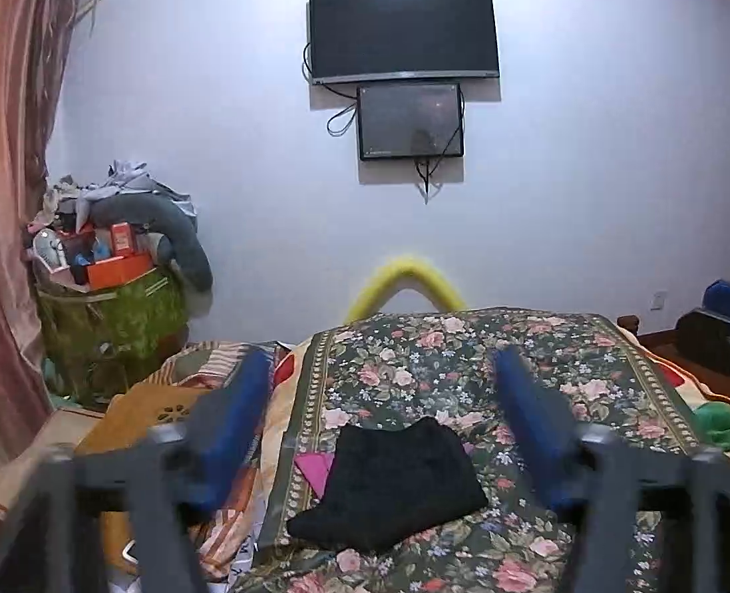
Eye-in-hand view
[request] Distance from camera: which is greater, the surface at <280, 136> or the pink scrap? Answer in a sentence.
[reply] The surface at <280, 136>, it's more distant.
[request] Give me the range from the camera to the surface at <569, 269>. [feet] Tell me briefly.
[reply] Looks like 5.4 ft.
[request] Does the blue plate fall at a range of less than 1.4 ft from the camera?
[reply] I don't see the blue plate anywhere in the frame.
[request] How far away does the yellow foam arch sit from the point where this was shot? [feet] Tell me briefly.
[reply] 5.4 ft, roughly.
